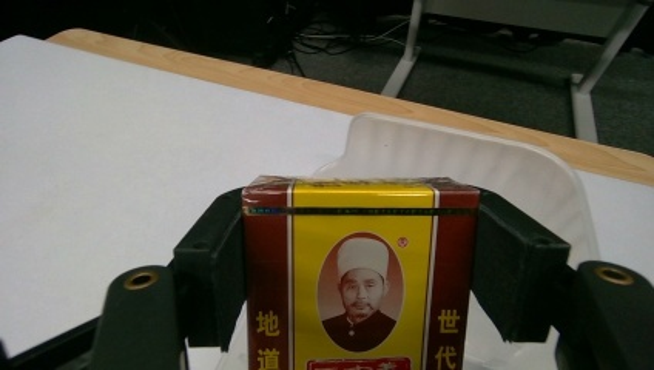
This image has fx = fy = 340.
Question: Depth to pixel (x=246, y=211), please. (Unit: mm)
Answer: In this image, the depth of pixel (x=246, y=211) is roughly 81 millimeters.

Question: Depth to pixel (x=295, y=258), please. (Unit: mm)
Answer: In this image, the depth of pixel (x=295, y=258) is roughly 83 millimeters.

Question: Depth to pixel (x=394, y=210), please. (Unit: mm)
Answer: In this image, the depth of pixel (x=394, y=210) is roughly 81 millimeters.

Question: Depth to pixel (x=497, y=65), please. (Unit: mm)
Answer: In this image, the depth of pixel (x=497, y=65) is roughly 1650 millimeters.

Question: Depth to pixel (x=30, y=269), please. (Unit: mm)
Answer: In this image, the depth of pixel (x=30, y=269) is roughly 239 millimeters.

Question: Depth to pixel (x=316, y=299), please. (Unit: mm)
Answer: In this image, the depth of pixel (x=316, y=299) is roughly 84 millimeters.

